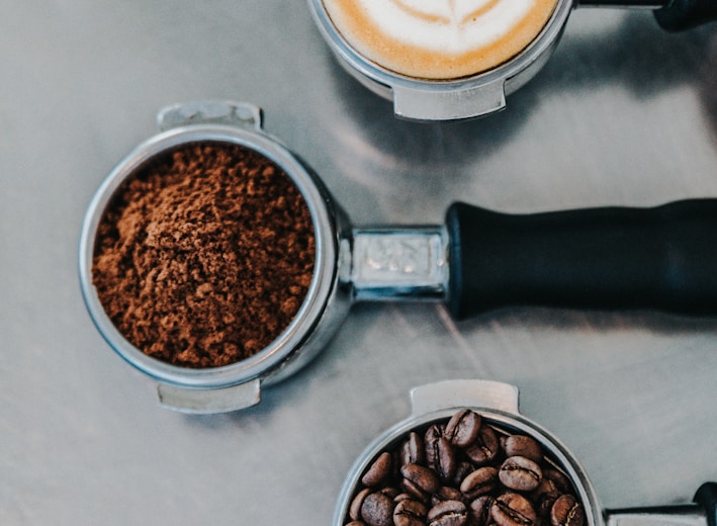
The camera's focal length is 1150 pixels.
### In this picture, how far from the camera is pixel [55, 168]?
About 34.4 cm from the camera.

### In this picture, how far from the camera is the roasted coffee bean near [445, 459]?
About 29.0 cm from the camera.

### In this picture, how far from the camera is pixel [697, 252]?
About 29.4 cm from the camera.

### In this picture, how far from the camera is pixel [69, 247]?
About 34.0 cm from the camera.

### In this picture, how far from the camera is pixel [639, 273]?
About 29.8 cm from the camera.

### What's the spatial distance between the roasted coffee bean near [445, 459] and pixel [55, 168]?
Around 14.7 cm.

